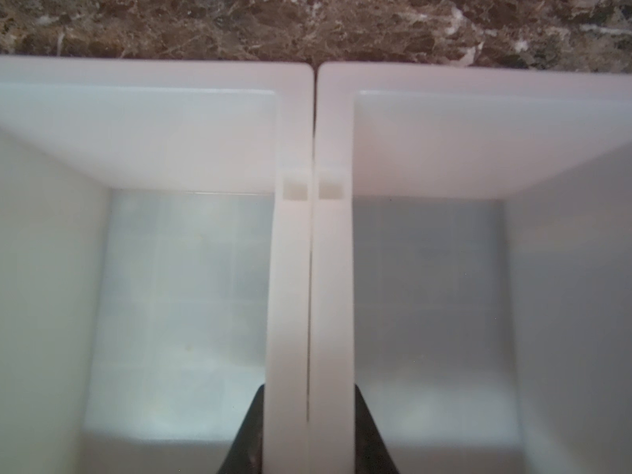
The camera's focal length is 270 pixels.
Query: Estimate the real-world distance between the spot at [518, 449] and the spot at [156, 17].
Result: The 3D distance between the spot at [518, 449] and the spot at [156, 17] comes to 12.1 inches.
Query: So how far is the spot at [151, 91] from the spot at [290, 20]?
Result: The spot at [290, 20] lies at a distance from the spot at [151, 91] of about 5.1 inches.
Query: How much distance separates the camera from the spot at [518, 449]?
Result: The spot at [518, 449] has a depth from the camera of 5.3 inches.
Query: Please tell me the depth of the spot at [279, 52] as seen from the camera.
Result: Measured from the camera, the spot at [279, 52] is 6.6 inches away.
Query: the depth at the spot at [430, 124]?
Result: The distance between the lens and the spot at [430, 124] is 3.8 inches.
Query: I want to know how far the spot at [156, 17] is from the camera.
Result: Along the camera's viewing axis, the spot at [156, 17] is 6.6 inches out.
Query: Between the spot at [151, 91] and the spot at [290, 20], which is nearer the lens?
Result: Of the spot at [290, 20] and the spot at [151, 91], the lower depth value goes to the spot at [151, 91].
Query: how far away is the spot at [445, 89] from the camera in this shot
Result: From the viewpoint of this photo, the spot at [445, 89] is 3.4 inches away.
